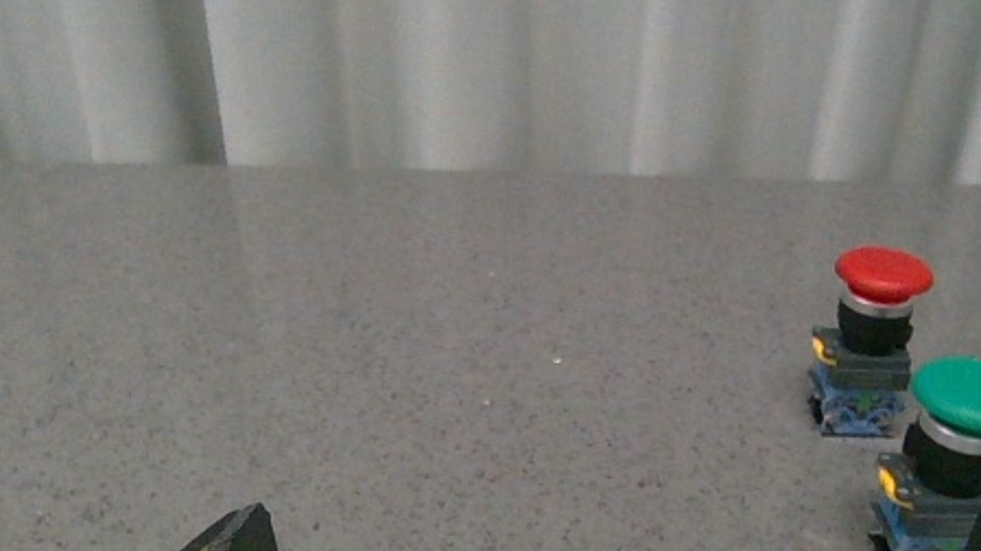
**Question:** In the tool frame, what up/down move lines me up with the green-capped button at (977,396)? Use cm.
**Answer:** Down: 8.3 centimetres.

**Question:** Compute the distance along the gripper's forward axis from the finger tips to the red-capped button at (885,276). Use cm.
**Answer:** Approx. 23.7 centimetres.

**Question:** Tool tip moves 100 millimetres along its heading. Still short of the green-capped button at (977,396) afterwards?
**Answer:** Yes.

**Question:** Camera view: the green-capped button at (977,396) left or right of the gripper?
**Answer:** Right.

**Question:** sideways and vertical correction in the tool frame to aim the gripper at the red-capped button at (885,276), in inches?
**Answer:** Right: 5.3 inches; down: 3.3 inches.

